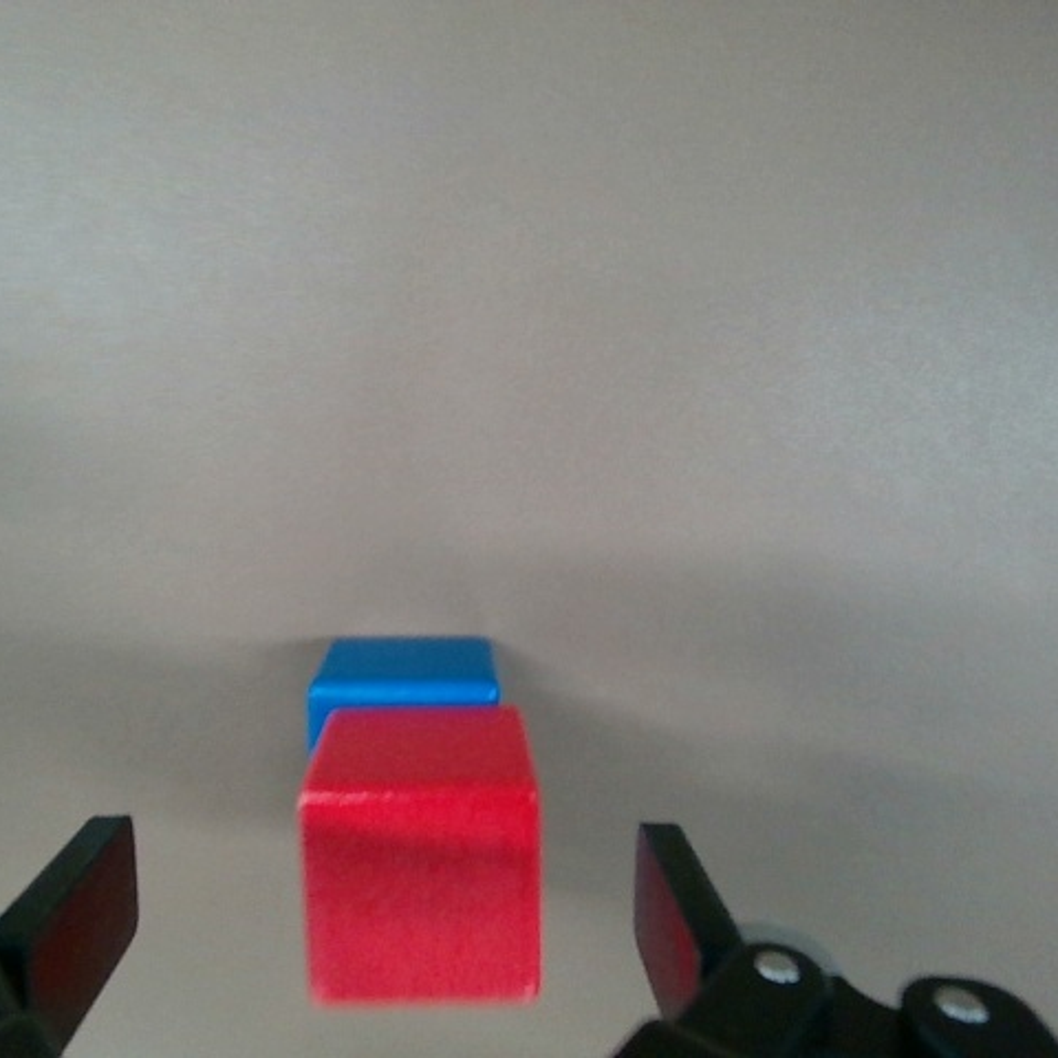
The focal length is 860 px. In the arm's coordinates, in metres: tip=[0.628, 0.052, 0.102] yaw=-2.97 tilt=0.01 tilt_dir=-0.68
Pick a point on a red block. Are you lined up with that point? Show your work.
Red block: pixel (422, 884)
Spot straight below the gripper: (397, 823)
Error right in the image ≈ 0.005 m
Error up in the image ≈ -0.013 m
Image right, in the arm's axes = (cos(yaw), sin(yaw)) = (cos(-2.97), sin(-2.97)) = (-0.985, -0.171)
Image up, in the arm's axes = (-sin(yaw), cos(yaw)) = (0.171, -0.985)
Move = error right · image right + error up · image up = 0.005 · (-0.985, -0.171) + (-0.013) · (0.171, -0.985) = (-0.007, 0.012) m
Goal = tip + move = (0.628, 0.052) + (-0.007, 0.012) = (0.621, 0.064) m
Distance to move = √((-0.007)² + 0.012²) = 0.014 m
Lined up (within 0.02 m)? 0.014 < 0.02, so yes
